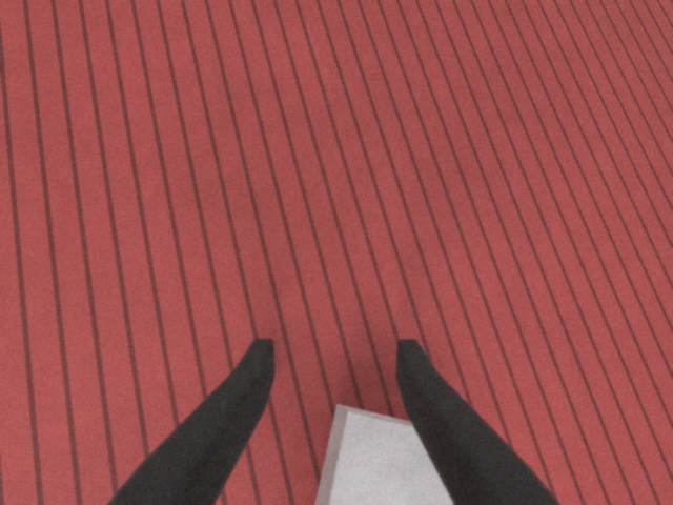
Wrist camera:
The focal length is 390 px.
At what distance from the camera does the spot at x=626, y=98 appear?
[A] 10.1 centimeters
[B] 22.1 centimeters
[B]
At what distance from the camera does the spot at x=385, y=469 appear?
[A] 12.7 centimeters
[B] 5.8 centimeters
[A]
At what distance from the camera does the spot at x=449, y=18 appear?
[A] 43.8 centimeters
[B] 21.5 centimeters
[B]
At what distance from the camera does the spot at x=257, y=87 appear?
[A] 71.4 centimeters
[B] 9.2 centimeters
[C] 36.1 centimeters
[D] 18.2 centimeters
[D]
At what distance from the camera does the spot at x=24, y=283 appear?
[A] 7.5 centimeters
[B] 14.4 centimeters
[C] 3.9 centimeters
[B]
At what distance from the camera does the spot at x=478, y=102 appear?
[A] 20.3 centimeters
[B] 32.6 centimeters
[A]
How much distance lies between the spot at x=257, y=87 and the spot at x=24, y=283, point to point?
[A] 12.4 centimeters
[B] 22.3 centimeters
[A]
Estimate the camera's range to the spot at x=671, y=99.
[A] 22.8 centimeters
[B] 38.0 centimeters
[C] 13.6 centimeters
[A]
